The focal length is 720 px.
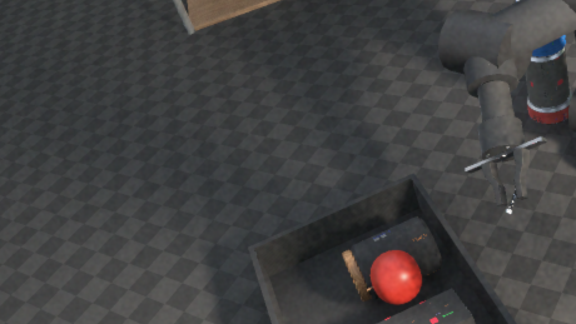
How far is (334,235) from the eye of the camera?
1221 millimetres

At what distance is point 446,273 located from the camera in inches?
43.75

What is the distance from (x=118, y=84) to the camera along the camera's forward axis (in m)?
1.944

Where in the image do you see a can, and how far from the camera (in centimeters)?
(547,80), 122.6 centimeters

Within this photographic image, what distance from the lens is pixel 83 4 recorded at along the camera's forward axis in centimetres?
245.6

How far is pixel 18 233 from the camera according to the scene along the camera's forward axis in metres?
1.576

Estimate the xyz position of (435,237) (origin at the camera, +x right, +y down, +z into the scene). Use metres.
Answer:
(0.242, 0.124, 1.175)

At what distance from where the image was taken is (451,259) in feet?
3.700

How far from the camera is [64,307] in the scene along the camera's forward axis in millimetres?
1354

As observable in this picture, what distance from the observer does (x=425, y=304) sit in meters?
0.993

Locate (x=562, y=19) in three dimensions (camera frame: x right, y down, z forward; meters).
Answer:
(0.377, -0.196, 0.956)

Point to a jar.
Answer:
(392, 239)

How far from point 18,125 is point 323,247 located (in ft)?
3.485
